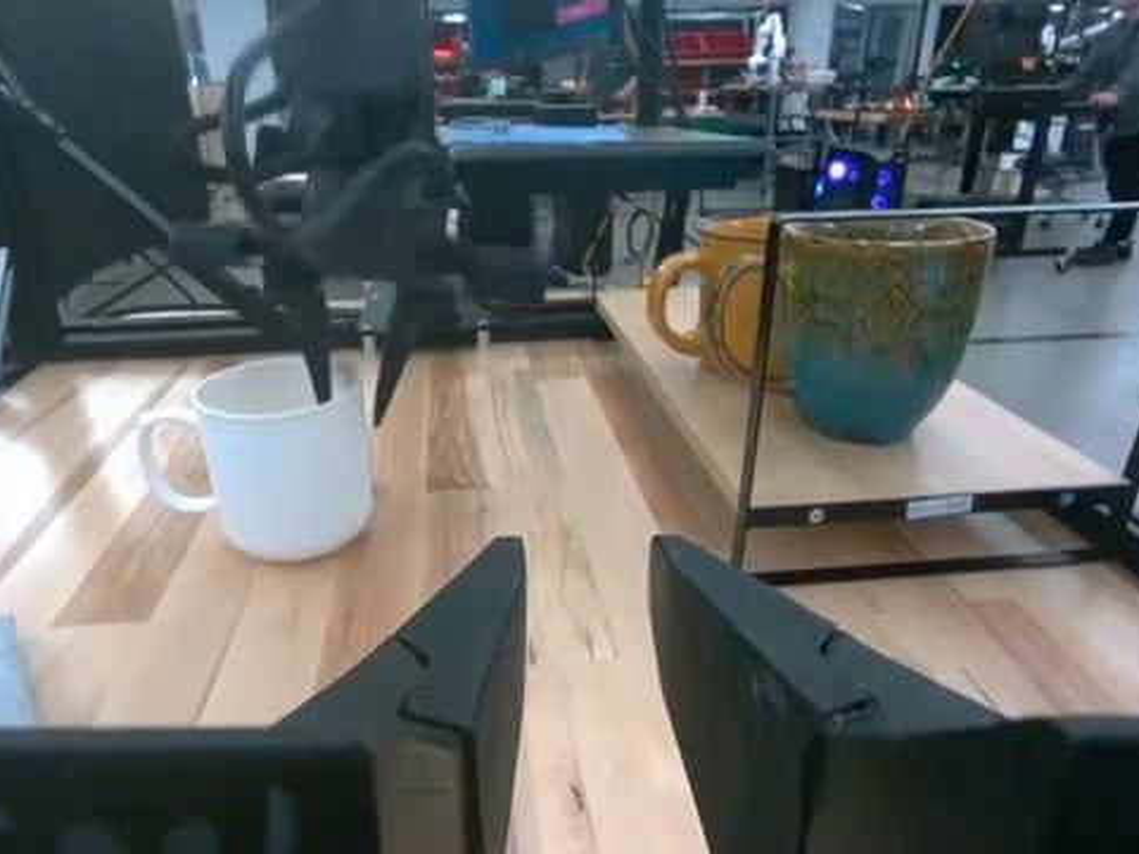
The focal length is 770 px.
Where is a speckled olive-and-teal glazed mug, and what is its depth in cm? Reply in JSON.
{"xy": [881, 281], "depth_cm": 37.7}
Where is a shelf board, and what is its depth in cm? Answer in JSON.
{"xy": [976, 451], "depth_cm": 42.0}
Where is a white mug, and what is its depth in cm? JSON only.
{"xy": [285, 447], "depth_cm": 37.2}
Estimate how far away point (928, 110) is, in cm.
426.2
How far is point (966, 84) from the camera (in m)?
4.14
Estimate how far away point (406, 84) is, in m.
0.30
